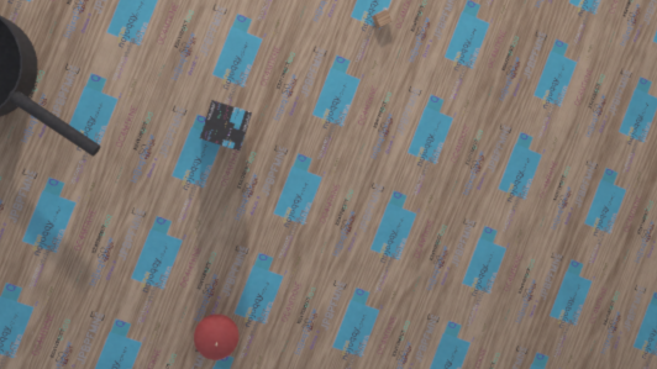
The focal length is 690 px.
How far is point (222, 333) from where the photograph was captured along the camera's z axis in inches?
50.62

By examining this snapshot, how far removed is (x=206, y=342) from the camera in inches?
50.45

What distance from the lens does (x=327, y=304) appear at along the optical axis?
4.554ft

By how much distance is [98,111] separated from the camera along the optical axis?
4.201 ft

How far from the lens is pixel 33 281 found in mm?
1294

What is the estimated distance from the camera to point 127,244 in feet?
4.31

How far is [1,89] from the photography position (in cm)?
124.6

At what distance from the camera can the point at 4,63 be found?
1.24 meters

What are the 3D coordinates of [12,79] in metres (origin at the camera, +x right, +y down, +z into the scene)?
(-0.571, -0.190, 1.247)

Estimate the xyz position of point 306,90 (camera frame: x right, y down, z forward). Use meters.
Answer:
(-0.042, -0.183, 1.338)

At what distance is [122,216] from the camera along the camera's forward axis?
4.289ft
